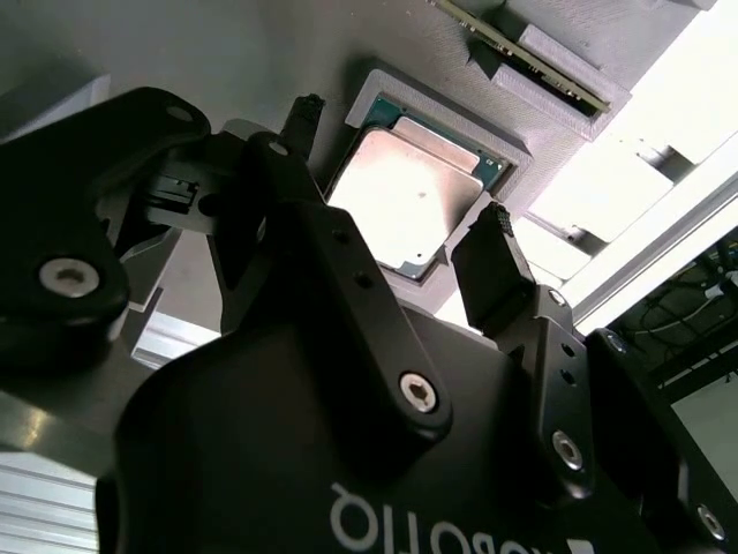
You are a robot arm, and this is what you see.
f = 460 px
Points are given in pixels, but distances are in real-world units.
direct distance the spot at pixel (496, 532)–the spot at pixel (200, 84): 13.8 centimeters
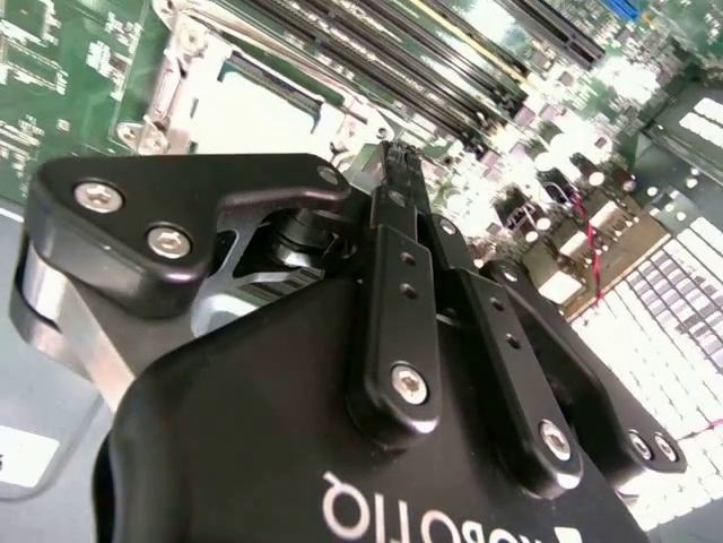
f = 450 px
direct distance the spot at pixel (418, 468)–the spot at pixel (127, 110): 19.0 centimeters
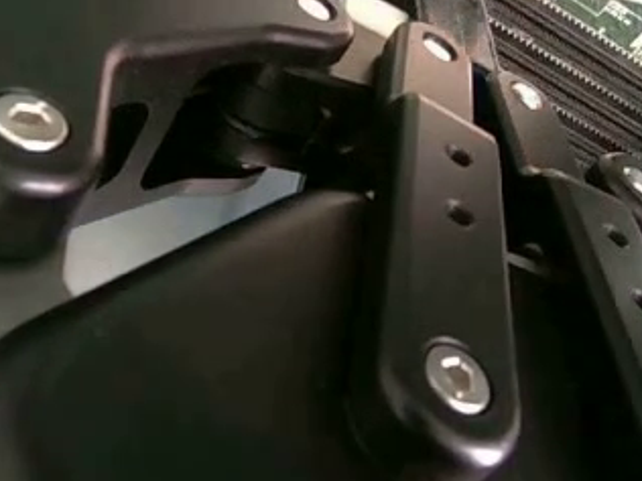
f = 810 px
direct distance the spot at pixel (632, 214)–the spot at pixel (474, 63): 3.6 centimeters
